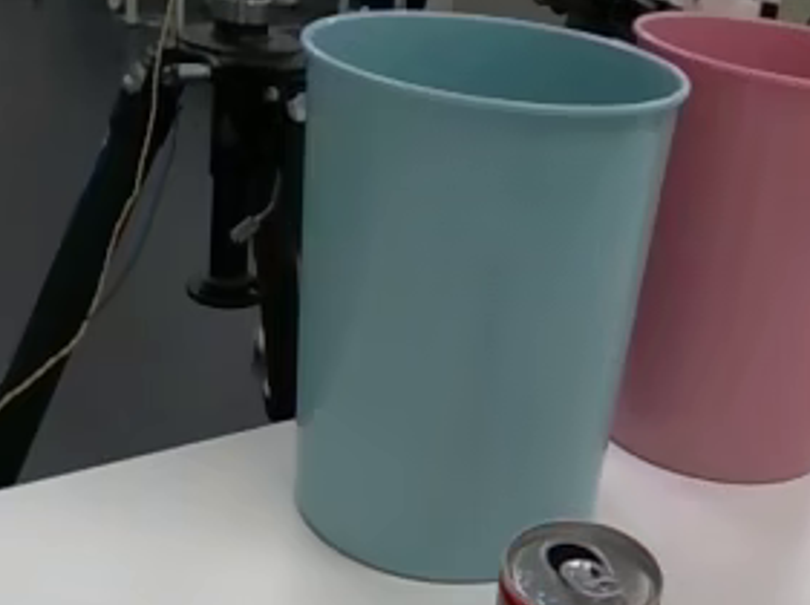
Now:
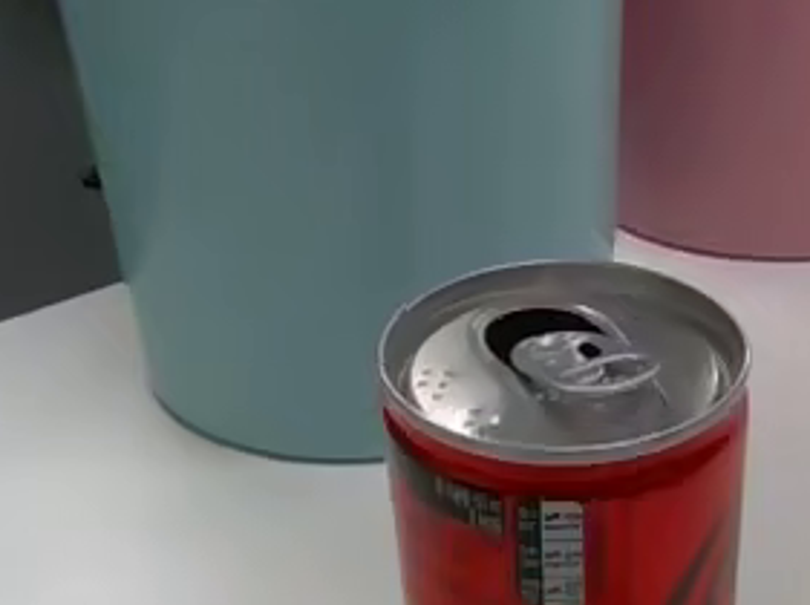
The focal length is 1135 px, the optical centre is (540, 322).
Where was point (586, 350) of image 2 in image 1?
[593, 571]
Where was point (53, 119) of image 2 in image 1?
[87, 160]
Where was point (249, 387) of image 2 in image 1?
[373, 526]
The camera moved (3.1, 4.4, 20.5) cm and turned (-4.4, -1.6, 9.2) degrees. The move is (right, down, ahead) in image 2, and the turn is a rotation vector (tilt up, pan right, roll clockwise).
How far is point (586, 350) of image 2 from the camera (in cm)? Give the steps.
Same point in image 1: (593, 571)
Lens distortion: small
With the camera's turn undone = (593, 571) rotated by (4.4, 1.6, -9.2) degrees = (656, 468)
Disparity in y = 468 - 350 = 118 px
Pixels from centre = 468 - 322 = 146 px
Depth = (focal length * move down - pixels from centre * move ahead) / disparity = (1135 * 4.4 - 146 * 20.5) / 118 = (4994 - 2993) / 118 = 2001 / 118 = 17.0 cm
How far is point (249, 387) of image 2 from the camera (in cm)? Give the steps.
Same point in image 1: (373, 526)
Lens distortion: small
With the camera's turn undone = (373, 526) rotated by (4.4, 1.6, -9.2) degrees = (434, 458)
Disparity in x = 434 - 249 = 185 px
Pixels from centre = 434 - 540 = -106 px
Depth = (focal length * move right - pixels from centre * move ahead) / disparity = (1135 * 3.1 - (-106) * 20.5) / 185 = (3518.5 - (-2173)) / 185 = 5691.5 / 185 = 30.8 cm
